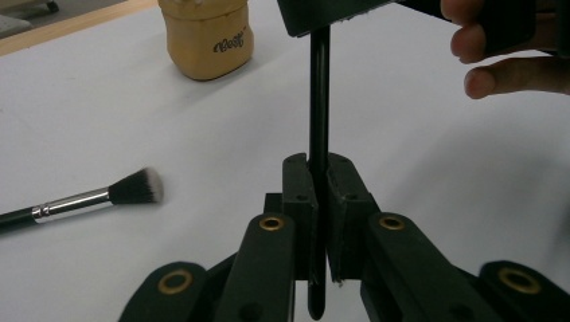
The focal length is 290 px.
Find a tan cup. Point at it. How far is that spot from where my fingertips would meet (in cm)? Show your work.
Where the fingertips would meet: at (310, 180), depth: about 11.4 cm
Tan cup: at (209, 30), depth: about 24.9 cm
Forward = object depth - fingertip depth = 24.9 - 11.4 = 13.5 cm
Right of the fingertips: about -7.5 cm
Down from the fingertips: about -12.0 cm
Straight-line distance = sqrt(forward^2 + right^2 + down^2) = sqrt(13.5^2 + (-7.5)^2 + (-12.0)^2) = 19.6 cm
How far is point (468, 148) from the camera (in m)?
0.23
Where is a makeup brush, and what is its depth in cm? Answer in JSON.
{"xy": [137, 189], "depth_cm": 18.9}
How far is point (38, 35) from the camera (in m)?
0.38
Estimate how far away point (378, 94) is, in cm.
27.3
